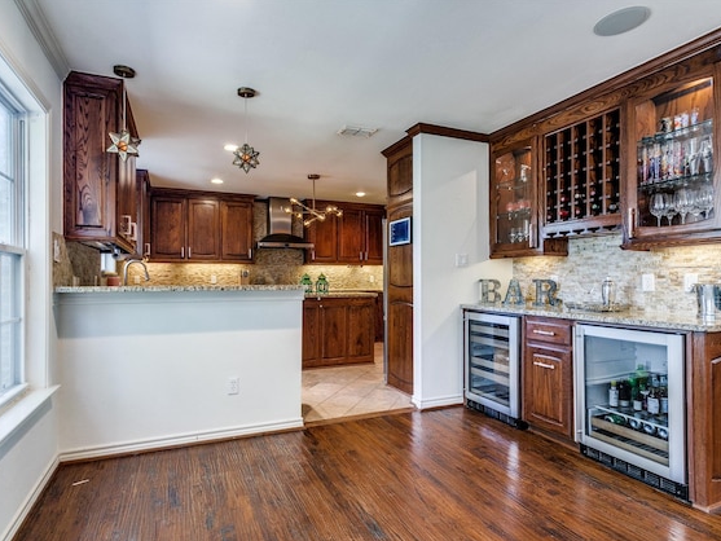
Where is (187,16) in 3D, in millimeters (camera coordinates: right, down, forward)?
(-865, -1269, 2142)

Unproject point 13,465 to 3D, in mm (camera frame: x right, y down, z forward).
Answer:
(-1559, 876, 1922)

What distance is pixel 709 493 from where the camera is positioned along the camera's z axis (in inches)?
83.5

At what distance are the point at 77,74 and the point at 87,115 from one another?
0.81 feet

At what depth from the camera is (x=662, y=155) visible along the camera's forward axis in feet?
8.59

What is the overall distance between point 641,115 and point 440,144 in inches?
59.6

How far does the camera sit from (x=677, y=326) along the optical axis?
219cm

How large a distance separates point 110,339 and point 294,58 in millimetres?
2096

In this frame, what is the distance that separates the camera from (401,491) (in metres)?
2.29

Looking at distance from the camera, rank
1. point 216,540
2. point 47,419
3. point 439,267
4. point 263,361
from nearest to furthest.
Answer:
point 216,540
point 47,419
point 263,361
point 439,267

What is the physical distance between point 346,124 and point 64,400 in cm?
286

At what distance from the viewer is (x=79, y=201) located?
2733mm

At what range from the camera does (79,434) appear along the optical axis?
8.73ft

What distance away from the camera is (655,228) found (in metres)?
2.61

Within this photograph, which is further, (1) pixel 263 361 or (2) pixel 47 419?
(1) pixel 263 361

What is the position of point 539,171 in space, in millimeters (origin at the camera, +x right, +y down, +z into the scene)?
(1436, -797, 3473)

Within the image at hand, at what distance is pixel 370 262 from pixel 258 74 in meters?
4.72

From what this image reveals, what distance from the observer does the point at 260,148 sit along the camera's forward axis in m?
4.33

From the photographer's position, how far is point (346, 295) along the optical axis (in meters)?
5.64

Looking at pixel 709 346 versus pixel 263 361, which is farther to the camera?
pixel 263 361

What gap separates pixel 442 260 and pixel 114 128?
2.66 metres

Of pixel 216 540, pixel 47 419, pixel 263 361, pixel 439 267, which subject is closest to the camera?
pixel 216 540

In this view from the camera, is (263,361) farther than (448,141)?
No
